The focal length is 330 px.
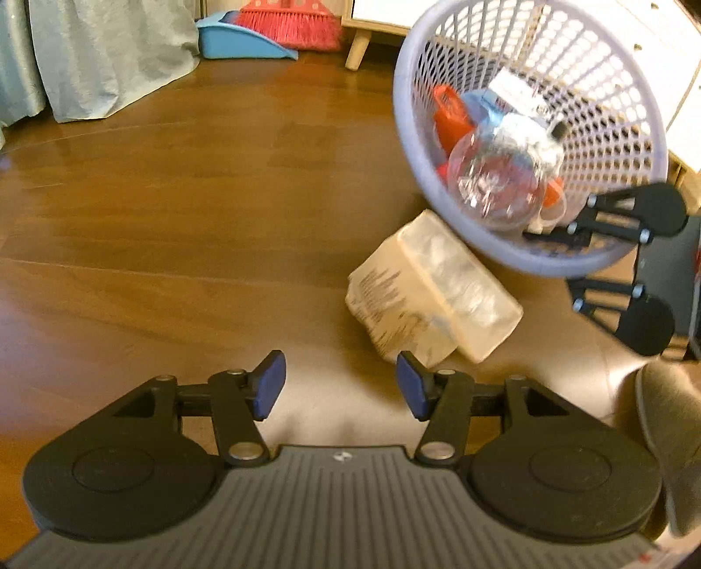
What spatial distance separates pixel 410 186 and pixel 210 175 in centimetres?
24.5

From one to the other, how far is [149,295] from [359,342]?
0.645ft

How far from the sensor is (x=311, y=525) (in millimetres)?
40

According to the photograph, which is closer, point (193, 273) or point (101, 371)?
point (101, 371)

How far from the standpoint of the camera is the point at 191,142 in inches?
15.73

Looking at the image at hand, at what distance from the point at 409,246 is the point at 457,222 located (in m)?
0.058

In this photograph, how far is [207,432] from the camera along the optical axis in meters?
0.206

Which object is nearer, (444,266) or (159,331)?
(444,266)

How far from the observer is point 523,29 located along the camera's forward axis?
0.198 m

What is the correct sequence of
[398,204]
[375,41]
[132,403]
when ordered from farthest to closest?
[375,41] → [398,204] → [132,403]

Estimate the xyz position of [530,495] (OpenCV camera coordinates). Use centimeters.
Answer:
(3.3, 3.9, 4.0)

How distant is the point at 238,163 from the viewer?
380mm

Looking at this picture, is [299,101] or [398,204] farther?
[299,101]

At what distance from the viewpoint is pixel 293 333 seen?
0.866ft

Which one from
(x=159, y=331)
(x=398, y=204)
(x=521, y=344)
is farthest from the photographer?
(x=398, y=204)

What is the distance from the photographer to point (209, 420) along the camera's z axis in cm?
21.2

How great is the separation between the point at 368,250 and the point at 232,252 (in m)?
0.132

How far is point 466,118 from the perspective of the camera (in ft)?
0.877

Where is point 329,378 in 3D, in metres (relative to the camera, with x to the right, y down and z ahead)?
(-0.011, 0.081, 0.246)

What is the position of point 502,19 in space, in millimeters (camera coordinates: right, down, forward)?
(137, -221, 192)

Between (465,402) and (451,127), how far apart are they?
0.880ft

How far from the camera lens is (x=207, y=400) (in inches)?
3.28

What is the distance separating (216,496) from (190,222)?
1.054 ft
